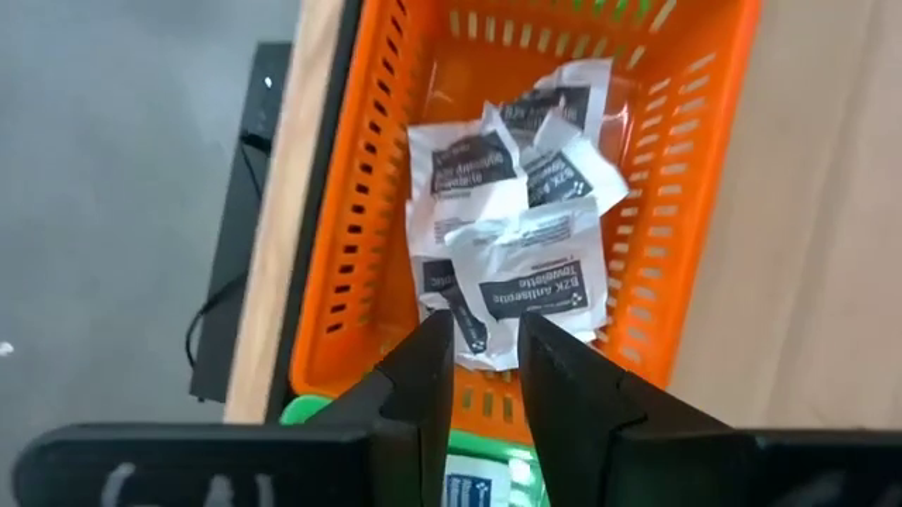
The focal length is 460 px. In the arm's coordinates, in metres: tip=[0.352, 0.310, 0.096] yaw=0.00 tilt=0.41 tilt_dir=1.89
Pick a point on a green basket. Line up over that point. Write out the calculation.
Green basket: at (468, 444)
Where the gripper would land: (503, 315)
Error right in the image ≈ -0.010 m
Error up in the image ≈ -0.036 m
Image right, in the arm's axes = (cos(yaw), sin(yaw)) = (cos(0.00), sin(0.00)) = (1.000, 0.000)
Image up, in the arm's axes = (-sin(yaw), cos(yaw)) = (0.000, 1.000)
Move = error right × image right + error up × image up = -0.010 × (1.000, 0.000) + (-0.036) × (0.000, 1.000) = (-0.010, -0.036) m
Goal = tip + move = (0.352, 0.310) + (-0.010, -0.036) = (0.342, 0.274) m
Length of the move = √((-0.010)² + (-0.036)²) = 0.037 m
Lined up to begin with (within 0.02 m)? 0.037 ≥ 0.02, so no
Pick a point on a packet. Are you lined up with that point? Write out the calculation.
Packet: at (527, 258)
Where the gripper would land: (503, 315)
Error right in the image ≈ 0.008 m
Error up in the image ≈ 0.020 m
Image right, in the arm's axes = (cos(yaw), sin(yaw)) = (cos(0.00), sin(0.00)) = (1.000, 0.000)
Image up, in the arm's axes = (-sin(yaw), cos(yaw)) = (0.000, 1.000)
Move = error right × image right + error up × image up = 0.008 × (1.000, 0.000) + 0.020 × (0.000, 1.000) = (0.008, 0.020) m
Goal = tip + move = (0.352, 0.310) + (0.008, 0.020) = (0.360, 0.330) m
Length of the move = √(0.008² + 0.020²) = 0.022 m
Lined up (within 0.02 m)? 0.022 ≥ 0.02, so no
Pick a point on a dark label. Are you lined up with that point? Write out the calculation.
Dark label: at (546, 293)
Where the gripper would land: (503, 315)
Error right in the image ≈ 0.015 m
Error up in the image ≈ 0.008 m
Image right, in the arm's axes = (cos(yaw), sin(yaw)) = (cos(0.00), sin(0.00)) = (1.000, 0.000)
Image up, in the arm's axes = (-sin(yaw), cos(yaw)) = (0.000, 1.000)
Move = error right × image right + error up × image up = 0.015 × (1.000, 0.000) + 0.008 × (0.000, 1.000) = (0.015, 0.008) m
Goal = tip + move = (0.352, 0.310) + (0.015, 0.008) = (0.367, 0.318) m
Length of the move = √(0.015² + 0.008²) = 0.017 m
Lined up (within 0.02 m)? 0.017 < 0.02, so yes
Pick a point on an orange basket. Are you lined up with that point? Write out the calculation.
Orange basket: at (448, 54)
Where the gripper would land: (503, 315)
Error right in the image ≈ -0.022 m
Error up in the image ≈ 0.103 m
Image right, in the arm's axes = (cos(yaw), sin(yaw)) = (cos(0.00), sin(0.00)) = (1.000, 0.000)
Image up, in the arm's axes = (-sin(yaw), cos(yaw)) = (0.000, 1.000)
Move = error right × image right + error up × image up = -0.022 × (1.000, 0.000) + 0.103 × (0.000, 1.000) = (-0.022, 0.103) m
Goal = tip + move = (0.352, 0.310) + (-0.022, 0.103) = (0.330, 0.413) m
Length of the move = √((-0.022)² + 0.103²) = 0.105 m
Lined up (within 0.02 m)? 0.105 ≥ 0.02, so no
